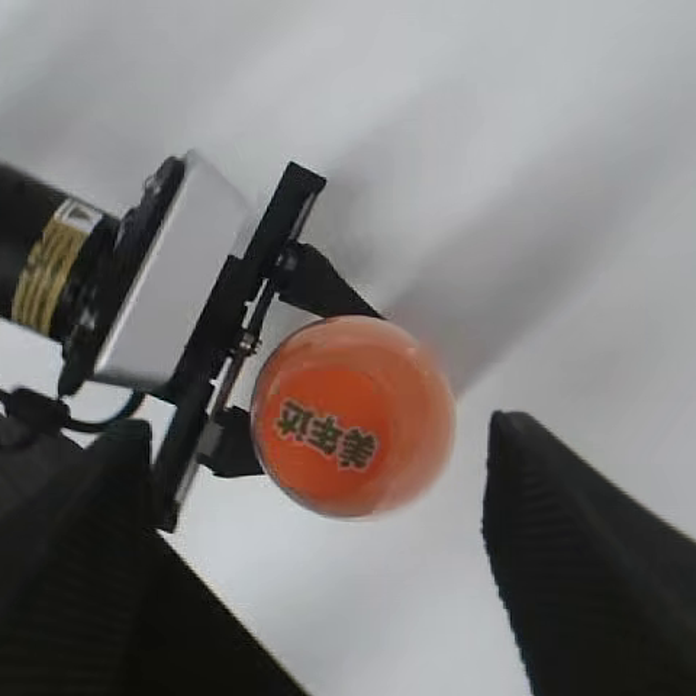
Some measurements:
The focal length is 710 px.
tool tip to the cap at (354, 418), distance please 3.0 cm
